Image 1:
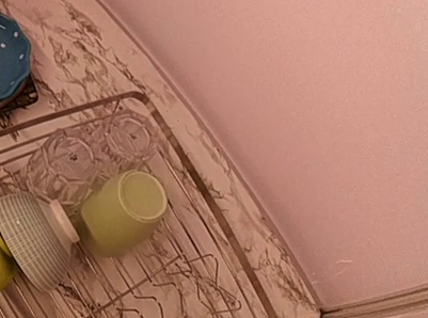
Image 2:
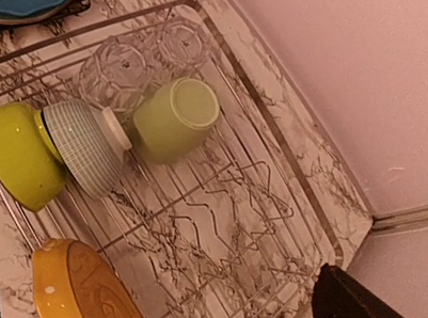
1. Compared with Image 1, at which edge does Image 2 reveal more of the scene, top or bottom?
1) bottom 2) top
1
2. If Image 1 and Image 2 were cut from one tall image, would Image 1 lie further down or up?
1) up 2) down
1
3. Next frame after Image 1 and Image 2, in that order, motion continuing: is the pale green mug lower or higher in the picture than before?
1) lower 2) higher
2
